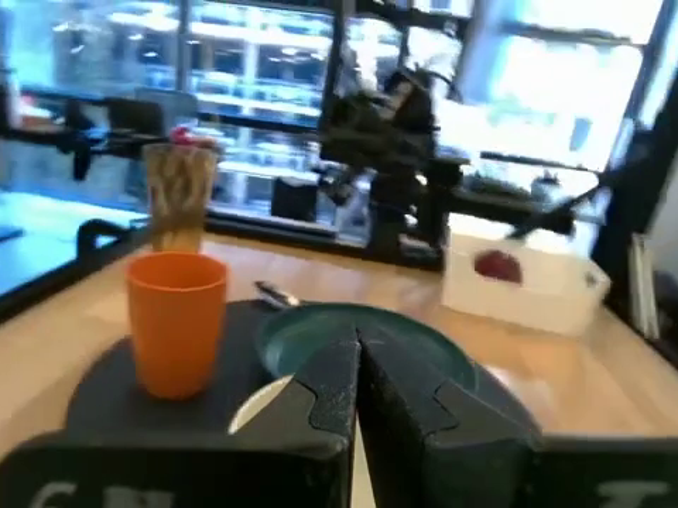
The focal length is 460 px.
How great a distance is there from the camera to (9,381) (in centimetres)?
34.4

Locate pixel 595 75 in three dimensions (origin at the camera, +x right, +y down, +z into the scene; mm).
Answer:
(1758, -1231, 3259)

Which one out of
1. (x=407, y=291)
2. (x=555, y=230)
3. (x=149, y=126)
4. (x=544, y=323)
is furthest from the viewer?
(x=149, y=126)

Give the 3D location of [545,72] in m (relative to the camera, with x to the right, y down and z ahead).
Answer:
(1.439, -1.270, 3.290)

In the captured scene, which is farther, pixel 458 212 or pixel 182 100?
pixel 182 100

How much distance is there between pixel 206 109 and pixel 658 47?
123.40 inches

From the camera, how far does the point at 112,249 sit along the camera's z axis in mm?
605

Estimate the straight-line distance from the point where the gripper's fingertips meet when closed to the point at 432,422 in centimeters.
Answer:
4.9

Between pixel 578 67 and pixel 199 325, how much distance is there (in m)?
3.662

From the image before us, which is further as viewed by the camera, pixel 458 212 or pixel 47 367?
pixel 458 212

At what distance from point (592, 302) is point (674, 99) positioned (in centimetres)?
32.1

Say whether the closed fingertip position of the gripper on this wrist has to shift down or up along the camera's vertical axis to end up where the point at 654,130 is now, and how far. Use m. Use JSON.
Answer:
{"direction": "up", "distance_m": 0.195}

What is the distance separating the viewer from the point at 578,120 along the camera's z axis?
3345 millimetres

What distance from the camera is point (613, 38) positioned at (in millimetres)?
3169

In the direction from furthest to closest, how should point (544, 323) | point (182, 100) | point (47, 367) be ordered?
point (182, 100)
point (544, 323)
point (47, 367)

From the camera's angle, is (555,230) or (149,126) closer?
(555,230)

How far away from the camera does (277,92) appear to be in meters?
3.520

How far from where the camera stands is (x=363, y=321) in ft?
1.677

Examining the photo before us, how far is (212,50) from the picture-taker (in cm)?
346.9

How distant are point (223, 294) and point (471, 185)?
0.972 meters

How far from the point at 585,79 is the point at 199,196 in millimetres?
3456

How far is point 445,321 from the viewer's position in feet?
1.913

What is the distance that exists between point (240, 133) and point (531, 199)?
113.29 inches

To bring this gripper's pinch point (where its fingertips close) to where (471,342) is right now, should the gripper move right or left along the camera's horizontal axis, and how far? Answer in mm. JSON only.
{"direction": "right", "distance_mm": 148}

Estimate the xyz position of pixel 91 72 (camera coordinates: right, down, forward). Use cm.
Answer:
(-201.2, -147.2, 356.8)

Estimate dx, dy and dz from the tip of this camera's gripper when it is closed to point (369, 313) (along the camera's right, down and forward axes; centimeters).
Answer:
(3.0, 4.7, 40.8)

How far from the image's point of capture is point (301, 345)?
44.8cm
